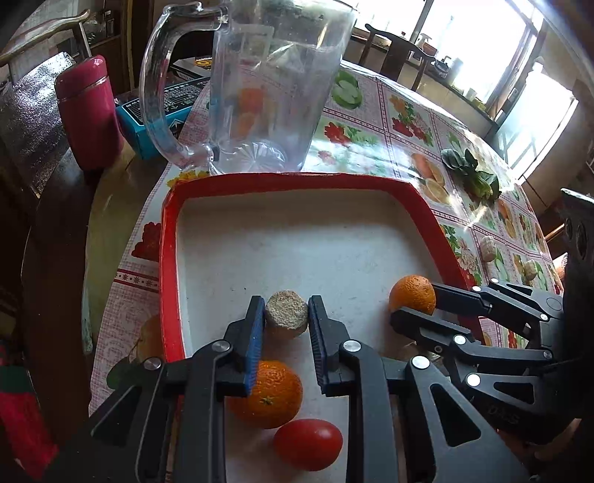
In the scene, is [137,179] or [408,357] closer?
[408,357]

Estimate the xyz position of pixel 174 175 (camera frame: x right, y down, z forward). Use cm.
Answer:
(-9.4, -5.8, 17.3)

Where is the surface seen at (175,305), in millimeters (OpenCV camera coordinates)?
(-57, 32, 107)

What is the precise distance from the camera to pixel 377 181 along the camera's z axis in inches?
7.13

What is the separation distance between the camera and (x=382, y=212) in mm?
191

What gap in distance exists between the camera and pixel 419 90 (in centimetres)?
107.2

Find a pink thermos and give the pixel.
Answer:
(88, 111)

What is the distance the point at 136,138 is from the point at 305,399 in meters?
0.23

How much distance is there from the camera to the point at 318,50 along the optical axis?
9.3cm

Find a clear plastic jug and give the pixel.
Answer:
(267, 86)

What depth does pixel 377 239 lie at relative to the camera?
0.584ft

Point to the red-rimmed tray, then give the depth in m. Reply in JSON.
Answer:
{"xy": [169, 237], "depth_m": 0.118}

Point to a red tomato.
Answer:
(307, 444)

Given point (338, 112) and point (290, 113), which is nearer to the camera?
point (290, 113)

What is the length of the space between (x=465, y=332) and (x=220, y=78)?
0.19 metres

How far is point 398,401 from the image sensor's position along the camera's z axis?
6.3 cm

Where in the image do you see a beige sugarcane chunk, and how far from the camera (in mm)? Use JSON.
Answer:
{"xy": [286, 311], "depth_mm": 114}

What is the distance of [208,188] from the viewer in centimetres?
14.1

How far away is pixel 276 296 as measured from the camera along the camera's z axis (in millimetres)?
118

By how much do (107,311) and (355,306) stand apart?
16.4 centimetres

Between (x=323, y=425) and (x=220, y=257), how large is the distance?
11.4 centimetres

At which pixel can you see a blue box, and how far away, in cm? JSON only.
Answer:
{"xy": [163, 111], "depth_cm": 9.4}

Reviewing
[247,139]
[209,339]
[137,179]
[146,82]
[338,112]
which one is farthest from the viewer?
[338,112]
